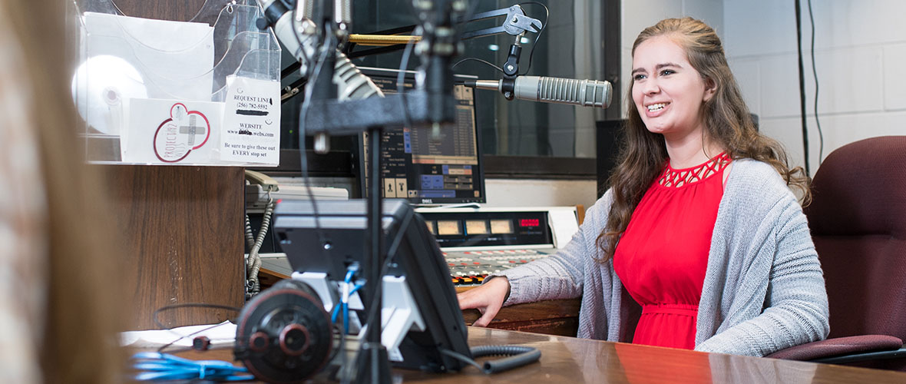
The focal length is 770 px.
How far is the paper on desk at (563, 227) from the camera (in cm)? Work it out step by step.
Edges: (561, 207), (561, 248)
True size across the view ≈ 12.1 cm
Size in the image = 248 - 207 = 41 px
Depth = focal length * true size / size in the image = 770 * 12.1 / 41 = 227.2 cm
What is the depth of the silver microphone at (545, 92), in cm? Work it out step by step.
Edges: (464, 81), (612, 95)
True size across the view ≈ 20.8 cm
Size in the image = sqrt((612 - 464)^2 + (95 - 81)^2) = 149 px
Depth = focal length * true size / size in the image = 770 * 20.8 / 149 = 107.5 cm
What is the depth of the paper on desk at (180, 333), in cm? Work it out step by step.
Edges: (121, 343), (236, 331)
True size across the view ≈ 15.2 cm
Size in the image = sqrt((236 - 121)^2 + (343 - 331)^2) = 116 px
Depth = focal length * true size / size in the image = 770 * 15.2 / 116 = 100.9 cm
